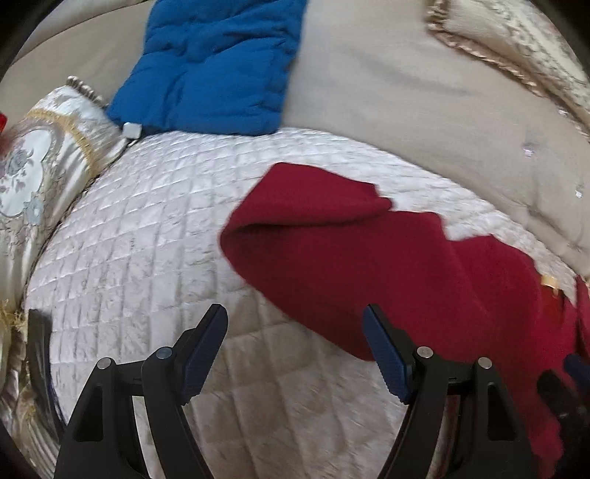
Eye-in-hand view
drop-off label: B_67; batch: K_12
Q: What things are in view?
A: Red cloth, blue quilted cloth, white quilted cover, patterned cushions, padded backrest, black gripper fingers
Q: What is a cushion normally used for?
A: It is used to support the body and make sitting or lying more comfortable.
Q: From the camera's point of view, is the surface at (228, 188) or the white quilted bedspread at (147, 228) farther away?
A: The surface at (228, 188)
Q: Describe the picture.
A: A dark red cloth lies partly folded on a white quilted surface, with black gripper fingers in front and cushions and a blue quilted cloth around it.
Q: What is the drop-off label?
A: The drop-off label is B_67.
